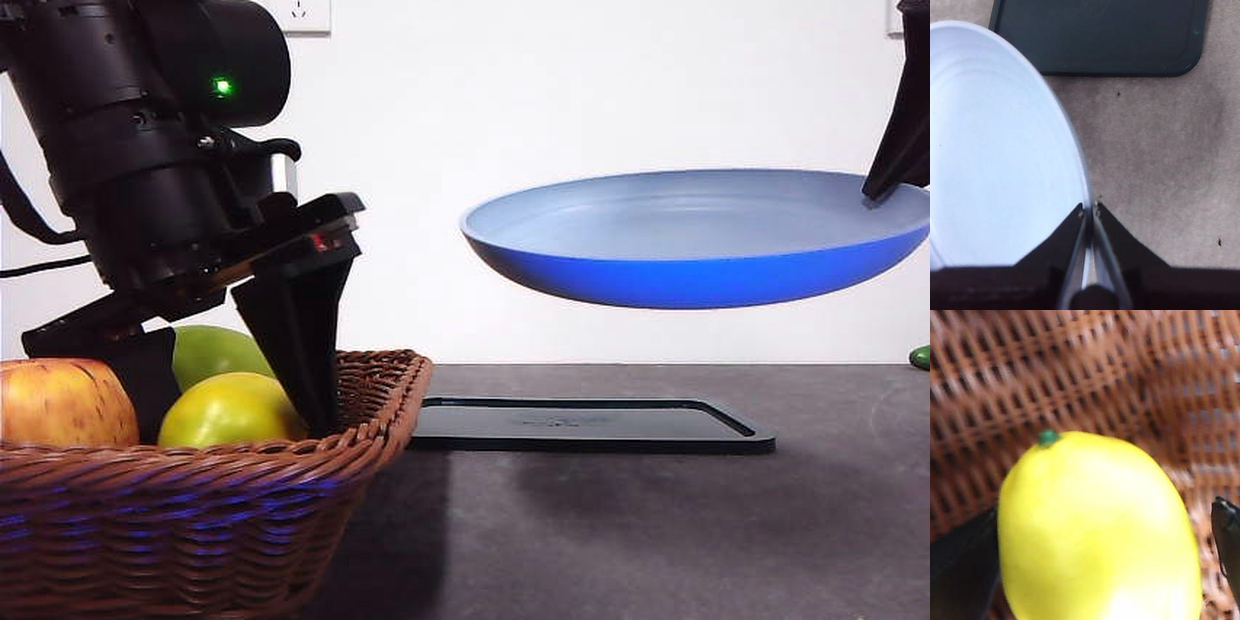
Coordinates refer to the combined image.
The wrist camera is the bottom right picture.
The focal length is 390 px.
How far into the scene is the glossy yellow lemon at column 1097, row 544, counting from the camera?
approx. 99 millimetres
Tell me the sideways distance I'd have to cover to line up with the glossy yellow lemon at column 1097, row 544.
left 4 millimetres
